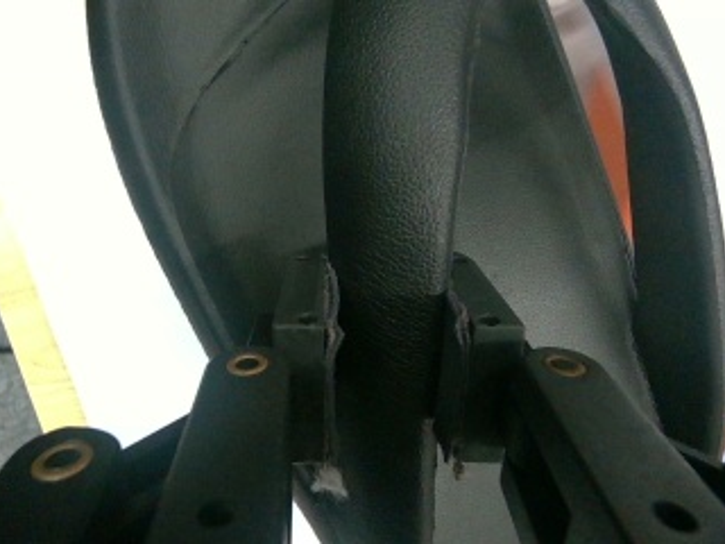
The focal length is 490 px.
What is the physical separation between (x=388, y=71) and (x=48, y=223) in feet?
0.885

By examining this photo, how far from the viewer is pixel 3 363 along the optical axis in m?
0.902

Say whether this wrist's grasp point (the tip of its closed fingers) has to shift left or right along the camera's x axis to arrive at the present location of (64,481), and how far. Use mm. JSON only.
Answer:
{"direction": "left", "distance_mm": 36}

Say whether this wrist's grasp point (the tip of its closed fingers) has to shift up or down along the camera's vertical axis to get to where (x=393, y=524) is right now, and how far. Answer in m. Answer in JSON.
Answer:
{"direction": "down", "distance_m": 0.045}

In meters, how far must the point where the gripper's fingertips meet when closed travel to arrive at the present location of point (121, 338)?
0.222

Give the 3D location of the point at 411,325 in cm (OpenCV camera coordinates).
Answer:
(0.9, 1.0, 9.2)

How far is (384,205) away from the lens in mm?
89

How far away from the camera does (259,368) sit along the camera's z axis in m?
0.072

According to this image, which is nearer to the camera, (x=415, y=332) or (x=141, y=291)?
(x=415, y=332)

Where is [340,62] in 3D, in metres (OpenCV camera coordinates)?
(-0.004, -0.037, 0.086)

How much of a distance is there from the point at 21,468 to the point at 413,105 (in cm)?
7.8

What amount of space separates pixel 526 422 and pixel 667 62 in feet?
0.422

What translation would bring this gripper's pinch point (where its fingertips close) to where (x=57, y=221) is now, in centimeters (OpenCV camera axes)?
(-18.2, -3.8, 16.4)

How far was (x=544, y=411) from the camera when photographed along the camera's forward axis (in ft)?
0.219

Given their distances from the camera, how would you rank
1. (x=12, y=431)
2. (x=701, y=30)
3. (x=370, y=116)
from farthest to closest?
1. (x=12, y=431)
2. (x=701, y=30)
3. (x=370, y=116)

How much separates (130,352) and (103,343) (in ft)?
0.055

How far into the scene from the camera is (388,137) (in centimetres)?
8.6

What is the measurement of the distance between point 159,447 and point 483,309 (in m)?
0.054

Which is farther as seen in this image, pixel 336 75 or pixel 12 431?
pixel 12 431

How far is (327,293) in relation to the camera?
8.8 cm

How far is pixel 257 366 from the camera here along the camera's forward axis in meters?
0.073

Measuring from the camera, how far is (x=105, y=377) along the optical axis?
0.910 ft

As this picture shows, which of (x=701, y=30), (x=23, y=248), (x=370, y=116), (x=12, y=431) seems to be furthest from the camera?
(x=12, y=431)

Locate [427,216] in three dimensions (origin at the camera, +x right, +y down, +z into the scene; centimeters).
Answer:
(1.1, -1.0, 8.9)

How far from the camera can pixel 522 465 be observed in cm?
7.4

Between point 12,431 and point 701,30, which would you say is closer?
point 701,30

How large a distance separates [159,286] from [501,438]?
24.8 centimetres
